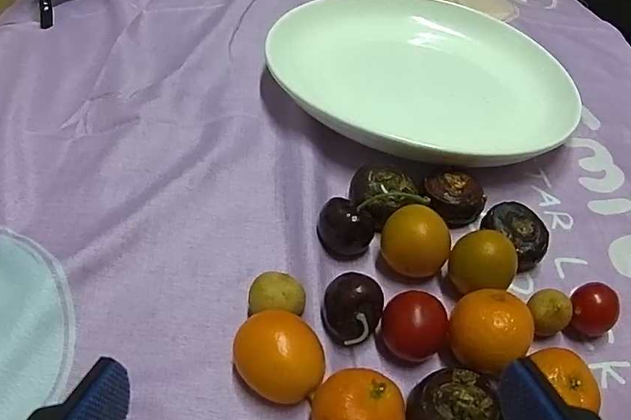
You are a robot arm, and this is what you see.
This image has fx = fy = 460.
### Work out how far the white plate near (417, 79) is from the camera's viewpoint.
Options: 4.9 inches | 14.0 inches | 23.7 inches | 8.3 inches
14.0 inches

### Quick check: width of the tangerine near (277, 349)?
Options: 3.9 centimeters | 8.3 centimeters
3.9 centimeters

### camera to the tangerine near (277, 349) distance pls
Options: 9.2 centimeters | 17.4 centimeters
17.4 centimeters

